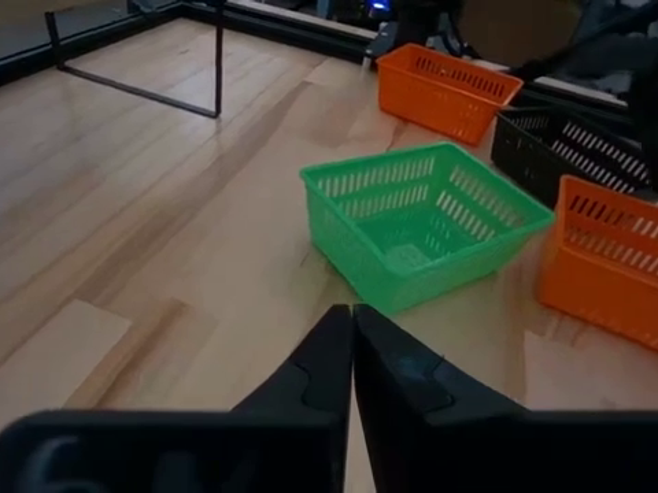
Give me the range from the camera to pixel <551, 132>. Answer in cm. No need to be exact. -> 54 centimetres
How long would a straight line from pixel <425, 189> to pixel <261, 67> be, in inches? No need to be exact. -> 14 inches
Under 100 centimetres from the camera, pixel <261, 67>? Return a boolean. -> true
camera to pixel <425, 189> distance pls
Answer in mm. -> 388 millimetres
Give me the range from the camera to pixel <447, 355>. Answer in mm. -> 290 millimetres
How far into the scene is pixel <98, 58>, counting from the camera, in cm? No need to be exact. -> 54 centimetres
